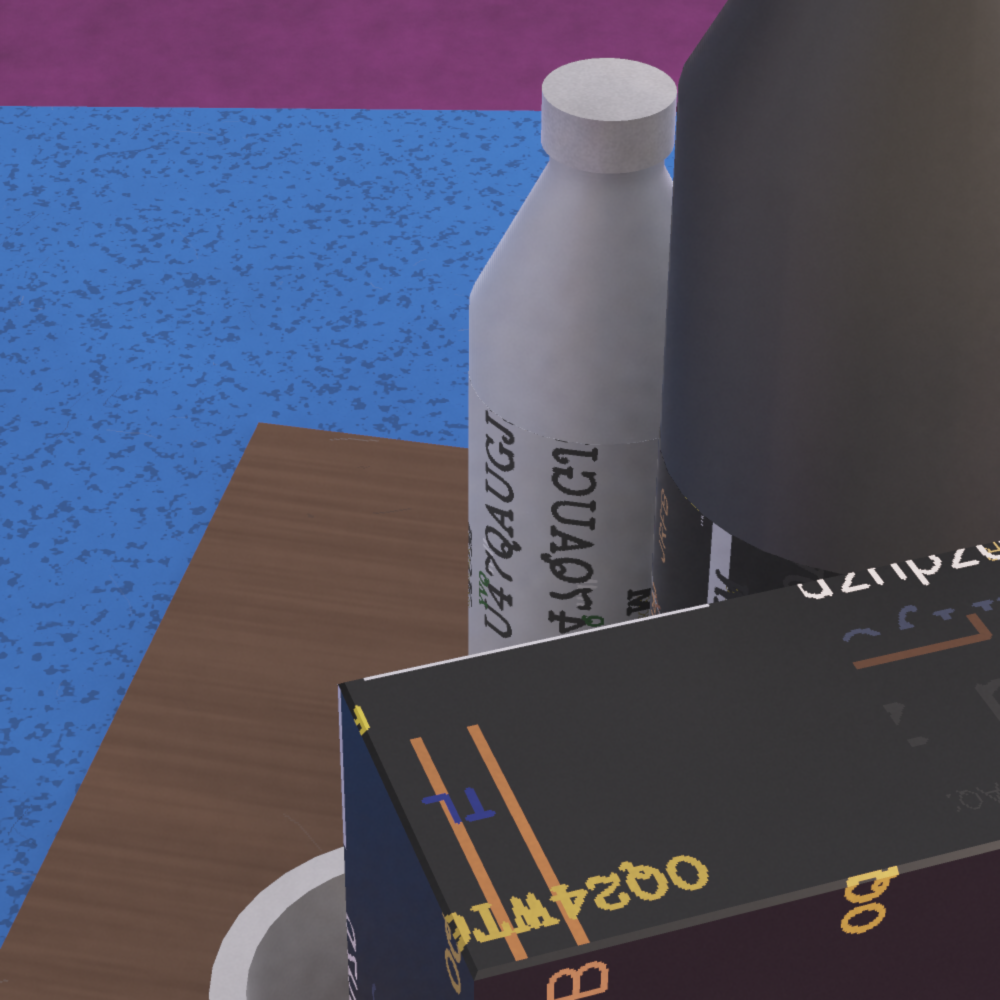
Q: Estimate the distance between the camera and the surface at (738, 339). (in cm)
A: 47.9 centimeters.
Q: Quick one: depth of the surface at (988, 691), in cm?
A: 37.4 centimeters.
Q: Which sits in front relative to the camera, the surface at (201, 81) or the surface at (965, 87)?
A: The surface at (965, 87).
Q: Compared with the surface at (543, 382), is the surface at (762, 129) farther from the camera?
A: No.
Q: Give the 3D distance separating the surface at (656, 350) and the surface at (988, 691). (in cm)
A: 23.1 centimeters.
